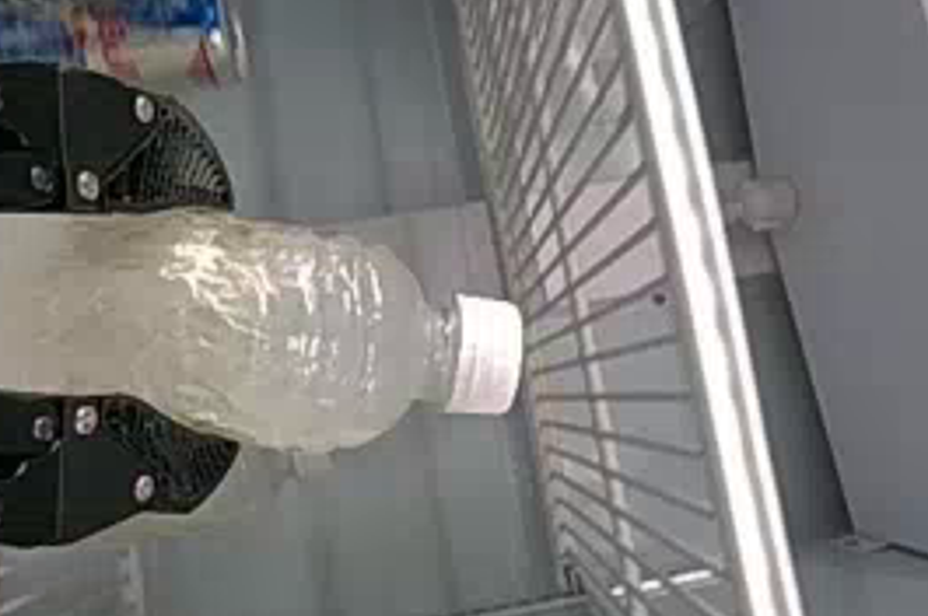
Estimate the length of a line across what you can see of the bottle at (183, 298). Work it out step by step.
True size ≈ 4.2 cm
Opposite edges: (164, 411), (199, 211)
Apparent size = √((199 - 164)² + (411 - 211)²) = 203 px
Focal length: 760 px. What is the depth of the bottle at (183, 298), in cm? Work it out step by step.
Distance from the camera = focal length · true size / apparent size = 760 · 4.2 / 203 = 15.7 cm
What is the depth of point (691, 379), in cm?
19.6
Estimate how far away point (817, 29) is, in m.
0.455
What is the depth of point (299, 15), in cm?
56.1
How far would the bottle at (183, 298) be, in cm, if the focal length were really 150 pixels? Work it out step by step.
Distance from the camera = focal length · true size / apparent size = 150 · 4.2 / 203 = 3.1 cm
